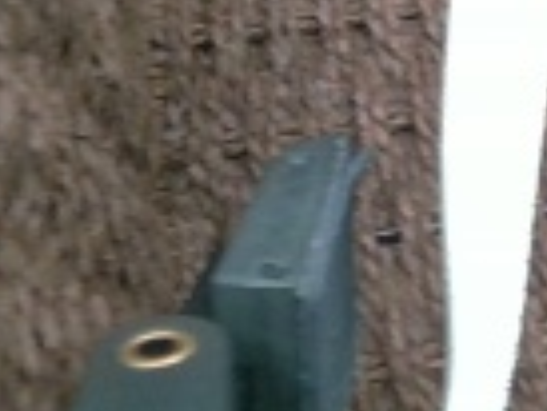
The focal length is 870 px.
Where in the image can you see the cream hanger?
(517,77)

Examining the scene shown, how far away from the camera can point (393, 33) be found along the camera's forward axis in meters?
0.196

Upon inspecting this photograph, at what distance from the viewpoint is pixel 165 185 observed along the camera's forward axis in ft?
0.632

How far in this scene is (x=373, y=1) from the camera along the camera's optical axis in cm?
19.8

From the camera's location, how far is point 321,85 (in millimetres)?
195

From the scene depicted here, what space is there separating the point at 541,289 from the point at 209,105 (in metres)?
0.083

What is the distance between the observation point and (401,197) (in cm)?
18.6

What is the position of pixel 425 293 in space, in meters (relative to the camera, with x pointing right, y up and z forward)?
(0.032, -0.018, 0.180)

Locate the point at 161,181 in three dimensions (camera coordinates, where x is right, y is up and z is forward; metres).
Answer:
(-0.023, 0.005, 0.190)

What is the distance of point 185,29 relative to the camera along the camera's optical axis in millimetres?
203

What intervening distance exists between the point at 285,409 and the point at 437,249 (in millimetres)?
110

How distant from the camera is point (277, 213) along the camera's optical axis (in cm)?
8.8

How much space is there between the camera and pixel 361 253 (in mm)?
184
